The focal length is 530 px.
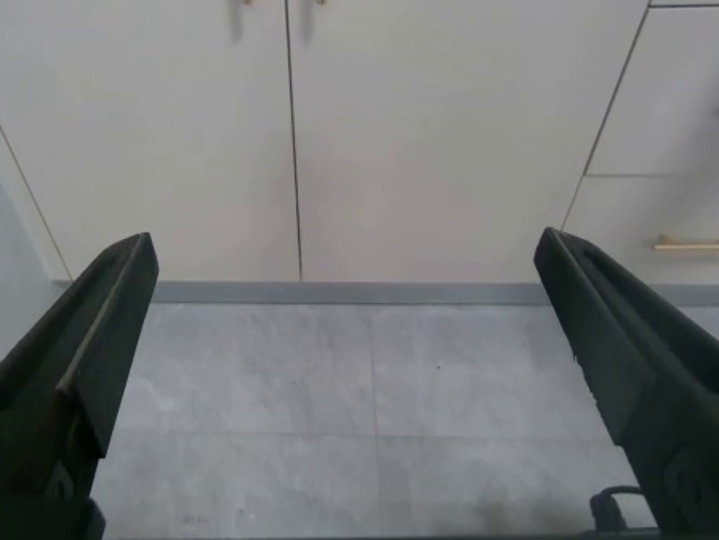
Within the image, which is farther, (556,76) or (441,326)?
(441,326)

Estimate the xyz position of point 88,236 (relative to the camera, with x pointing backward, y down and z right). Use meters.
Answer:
(-0.837, -0.056, -0.455)

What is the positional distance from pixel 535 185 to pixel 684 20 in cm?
26.4

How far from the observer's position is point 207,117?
2.307ft

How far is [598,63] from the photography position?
0.685 metres

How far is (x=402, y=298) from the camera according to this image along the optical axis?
105.5 cm

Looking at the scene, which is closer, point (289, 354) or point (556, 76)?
point (556, 76)

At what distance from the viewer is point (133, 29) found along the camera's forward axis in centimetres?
61.1

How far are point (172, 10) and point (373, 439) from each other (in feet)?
2.239

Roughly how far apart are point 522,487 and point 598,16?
653mm

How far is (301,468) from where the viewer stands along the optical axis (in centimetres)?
81.1

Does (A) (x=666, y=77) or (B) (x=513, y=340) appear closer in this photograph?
(A) (x=666, y=77)

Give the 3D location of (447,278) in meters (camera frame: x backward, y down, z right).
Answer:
(-0.959, 0.015, 0.155)

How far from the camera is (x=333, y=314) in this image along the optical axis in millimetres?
1030

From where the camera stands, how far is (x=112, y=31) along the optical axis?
610 mm

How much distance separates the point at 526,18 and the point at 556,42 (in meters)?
0.053

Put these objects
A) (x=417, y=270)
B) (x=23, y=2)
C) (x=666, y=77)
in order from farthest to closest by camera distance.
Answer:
1. (x=417, y=270)
2. (x=666, y=77)
3. (x=23, y=2)

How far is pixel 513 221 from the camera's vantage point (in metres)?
0.869

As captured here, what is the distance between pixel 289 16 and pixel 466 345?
0.644m

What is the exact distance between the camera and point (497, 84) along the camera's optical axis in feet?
2.284

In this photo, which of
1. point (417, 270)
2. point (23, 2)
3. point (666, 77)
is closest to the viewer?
point (23, 2)

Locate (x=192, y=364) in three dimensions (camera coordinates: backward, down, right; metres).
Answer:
(-0.936, 0.174, -0.308)

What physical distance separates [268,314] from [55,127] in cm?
50.3
